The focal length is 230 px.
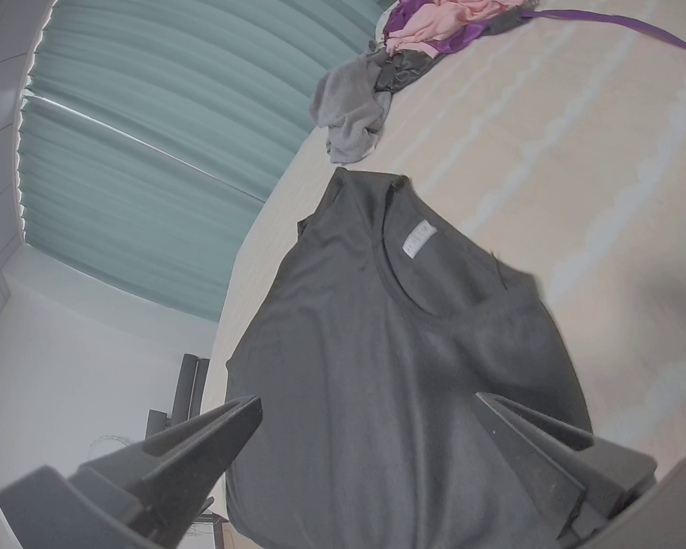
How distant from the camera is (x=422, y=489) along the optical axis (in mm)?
100

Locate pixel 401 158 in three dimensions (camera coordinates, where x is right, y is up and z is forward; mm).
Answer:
(71, 145, 267)

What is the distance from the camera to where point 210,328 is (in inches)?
97.28

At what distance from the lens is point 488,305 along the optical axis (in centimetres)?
11.9

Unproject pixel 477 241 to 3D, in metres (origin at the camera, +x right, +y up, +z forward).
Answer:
(0.093, 0.024, 0.145)

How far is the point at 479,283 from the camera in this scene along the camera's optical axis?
131mm

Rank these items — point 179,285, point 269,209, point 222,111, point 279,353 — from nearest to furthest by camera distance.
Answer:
point 279,353, point 269,209, point 222,111, point 179,285

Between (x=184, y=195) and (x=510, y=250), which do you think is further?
(x=184, y=195)

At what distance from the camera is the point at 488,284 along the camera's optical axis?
4.95 inches

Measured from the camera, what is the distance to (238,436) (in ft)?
0.237

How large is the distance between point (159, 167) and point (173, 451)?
2015mm

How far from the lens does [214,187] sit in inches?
61.27

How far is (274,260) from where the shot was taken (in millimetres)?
562

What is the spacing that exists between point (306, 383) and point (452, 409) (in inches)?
6.83

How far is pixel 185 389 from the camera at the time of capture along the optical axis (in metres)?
1.851

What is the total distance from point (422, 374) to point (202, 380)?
100.71 inches

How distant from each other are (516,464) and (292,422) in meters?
0.250

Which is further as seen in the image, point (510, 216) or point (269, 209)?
point (269, 209)

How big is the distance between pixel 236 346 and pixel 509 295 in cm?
61.5

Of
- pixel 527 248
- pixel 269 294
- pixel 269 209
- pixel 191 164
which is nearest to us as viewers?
pixel 527 248

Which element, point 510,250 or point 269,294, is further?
point 269,294

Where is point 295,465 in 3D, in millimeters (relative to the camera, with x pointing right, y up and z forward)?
(-56, -207, 205)

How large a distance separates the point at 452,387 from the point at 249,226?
6.405ft
